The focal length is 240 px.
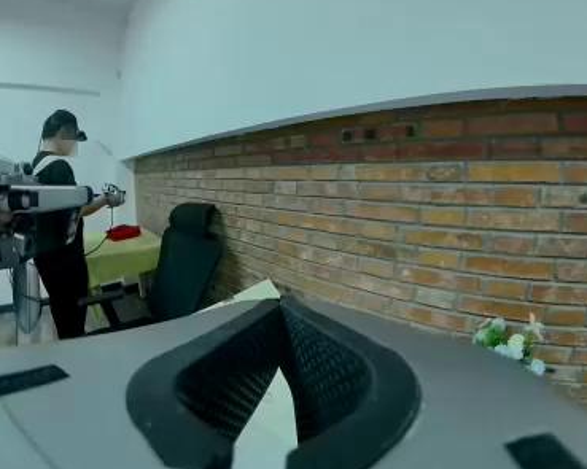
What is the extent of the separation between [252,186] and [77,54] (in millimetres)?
2526

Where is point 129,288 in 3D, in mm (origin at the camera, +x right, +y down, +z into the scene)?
(-1714, 643, 2289)

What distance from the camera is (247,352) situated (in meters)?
0.087

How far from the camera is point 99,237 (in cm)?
157.0

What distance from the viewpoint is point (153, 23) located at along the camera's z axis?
3.860ft

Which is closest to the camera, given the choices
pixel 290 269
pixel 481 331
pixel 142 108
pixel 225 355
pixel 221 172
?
pixel 225 355

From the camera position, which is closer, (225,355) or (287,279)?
(225,355)

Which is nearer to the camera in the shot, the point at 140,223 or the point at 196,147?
the point at 196,147

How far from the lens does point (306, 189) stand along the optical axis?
2.810 ft

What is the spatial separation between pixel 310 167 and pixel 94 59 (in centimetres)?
266.8

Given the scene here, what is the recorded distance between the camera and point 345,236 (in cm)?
79.8

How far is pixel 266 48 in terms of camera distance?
2.124ft

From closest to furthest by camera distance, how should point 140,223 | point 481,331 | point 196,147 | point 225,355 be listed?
point 225,355 → point 481,331 → point 196,147 → point 140,223

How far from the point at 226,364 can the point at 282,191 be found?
0.879 metres

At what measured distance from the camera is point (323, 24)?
1.680 feet

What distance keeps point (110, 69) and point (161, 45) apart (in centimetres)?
127.1

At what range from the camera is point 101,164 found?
1906 millimetres

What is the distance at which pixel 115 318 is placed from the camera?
45.95 inches

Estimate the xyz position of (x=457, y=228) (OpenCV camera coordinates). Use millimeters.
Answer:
(434, -1, 582)

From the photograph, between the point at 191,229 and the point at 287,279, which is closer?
the point at 287,279

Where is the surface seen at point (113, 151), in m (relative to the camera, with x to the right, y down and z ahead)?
(-1.816, -0.756, 1.955)

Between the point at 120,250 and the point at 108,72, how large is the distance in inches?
75.23

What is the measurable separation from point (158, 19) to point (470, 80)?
1.959 metres
